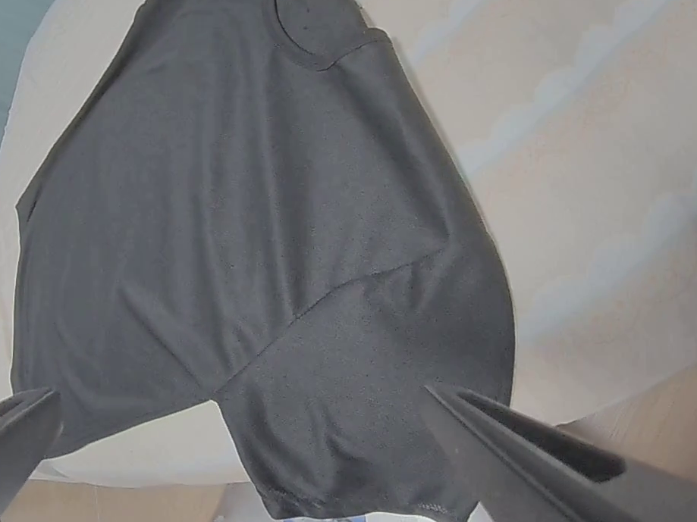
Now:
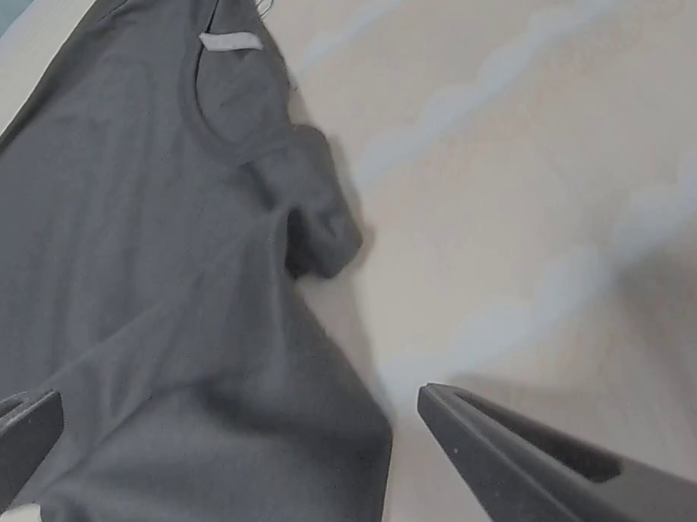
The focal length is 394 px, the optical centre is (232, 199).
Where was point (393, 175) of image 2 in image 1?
[438, 50]
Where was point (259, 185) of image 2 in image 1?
[348, 72]
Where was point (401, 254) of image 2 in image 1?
[451, 94]
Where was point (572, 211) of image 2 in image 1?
[551, 51]
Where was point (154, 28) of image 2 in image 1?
out of view
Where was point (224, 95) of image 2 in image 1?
[305, 21]
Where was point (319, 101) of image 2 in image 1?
[379, 14]
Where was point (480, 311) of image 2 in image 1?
[505, 115]
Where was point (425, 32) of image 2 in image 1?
out of view
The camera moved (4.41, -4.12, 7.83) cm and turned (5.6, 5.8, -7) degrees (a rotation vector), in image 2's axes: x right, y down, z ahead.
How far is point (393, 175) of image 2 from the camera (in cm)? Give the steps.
In image 1: (438, 50)
Lens distortion: too large to triangulate
Depth by eye ≈ 14.0 cm
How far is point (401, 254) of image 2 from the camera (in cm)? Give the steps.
In image 1: (451, 94)
Lens distortion: too large to triangulate
Depth by eye ≈ 12.6 cm
